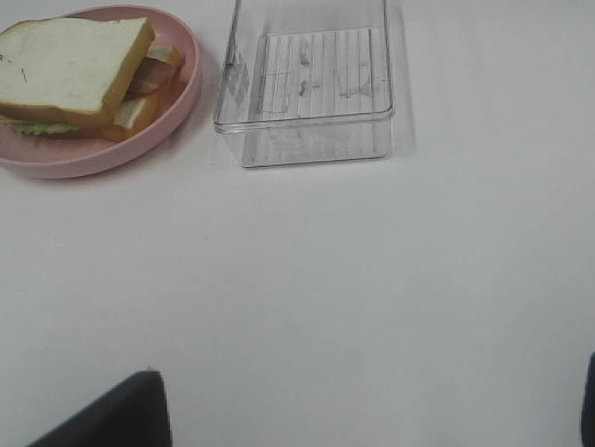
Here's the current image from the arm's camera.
to get to the crust near 87,119, which way does the gripper go and how far on each axis
A. left: 8.1 inches, then up: 0.4 inches, then forward: 13.9 inches B. right: 8.1 inches, then up: 0.4 inches, then forward: 13.9 inches
Answer:
A
